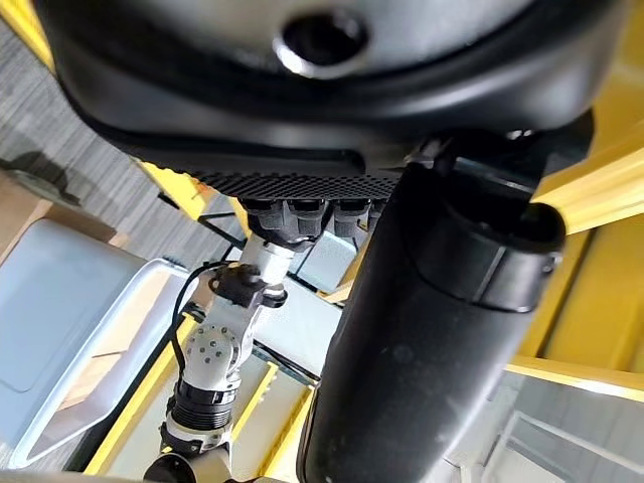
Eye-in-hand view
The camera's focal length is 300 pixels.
<question>Compare the depth of the surface at (115,58) and the surface at (56,182); which is closer to the camera?</question>
<answer>the surface at (115,58)</answer>
<question>distance camera the surface at (35,290)</question>
<answer>about 670 millimetres</answer>
<question>Check whether the distance from the camera to the surface at (206,169) is below 30 millimetres.</question>
<answer>no</answer>
<question>Please report the distance between the lens and the surface at (462,160).</question>
<answer>about 51 millimetres</answer>
<question>does the camera sit more than 30 millimetres from the surface at (359,397)</question>
<answer>yes</answer>
<question>Please tell me the depth of the surface at (525,263) as seen from the camera.</question>
<answer>about 50 millimetres</answer>
<question>How long would a straight line from the surface at (462,160) to the surface at (115,58) be?</question>
<answer>about 54 millimetres</answer>
